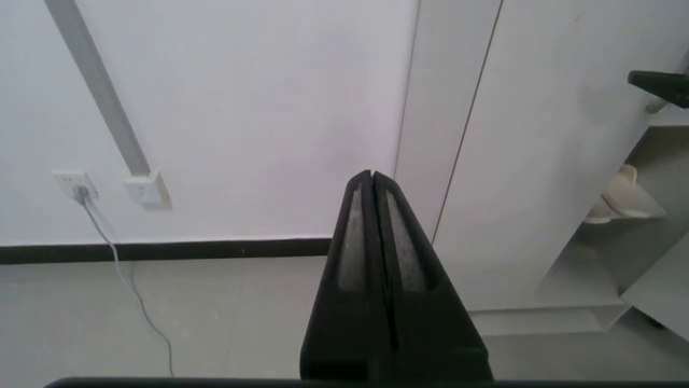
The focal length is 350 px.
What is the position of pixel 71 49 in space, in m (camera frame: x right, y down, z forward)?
(-0.427, -0.234, 0.549)

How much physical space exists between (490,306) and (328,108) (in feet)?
1.71

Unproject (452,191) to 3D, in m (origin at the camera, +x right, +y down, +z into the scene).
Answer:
(0.150, -0.008, 0.476)

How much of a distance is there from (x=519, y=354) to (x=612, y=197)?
40.3cm

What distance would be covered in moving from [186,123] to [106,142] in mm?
170

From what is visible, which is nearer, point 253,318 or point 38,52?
point 38,52

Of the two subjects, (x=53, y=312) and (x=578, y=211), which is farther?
(x=53, y=312)

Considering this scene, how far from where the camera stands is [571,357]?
809mm

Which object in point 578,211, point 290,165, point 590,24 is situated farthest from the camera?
point 290,165

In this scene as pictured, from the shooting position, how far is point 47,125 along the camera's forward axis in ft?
2.13

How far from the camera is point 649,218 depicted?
65.7 centimetres

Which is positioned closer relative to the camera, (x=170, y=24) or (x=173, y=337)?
(x=170, y=24)

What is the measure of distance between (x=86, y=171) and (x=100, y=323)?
355mm

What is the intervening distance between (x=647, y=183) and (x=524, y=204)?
1.170ft

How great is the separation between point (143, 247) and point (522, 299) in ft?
2.91

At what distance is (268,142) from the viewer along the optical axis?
71.1 cm

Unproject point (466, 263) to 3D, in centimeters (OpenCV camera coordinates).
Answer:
(21.4, 11.4, 60.2)

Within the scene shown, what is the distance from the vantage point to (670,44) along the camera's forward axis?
14.24 inches

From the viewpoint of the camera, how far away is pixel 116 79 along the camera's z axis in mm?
603

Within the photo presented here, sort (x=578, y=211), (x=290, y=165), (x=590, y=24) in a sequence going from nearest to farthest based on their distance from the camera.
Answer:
1. (x=590, y=24)
2. (x=578, y=211)
3. (x=290, y=165)

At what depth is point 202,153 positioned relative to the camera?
71.5cm

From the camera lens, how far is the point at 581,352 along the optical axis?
2.685 ft

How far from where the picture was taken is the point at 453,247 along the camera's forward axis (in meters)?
0.56
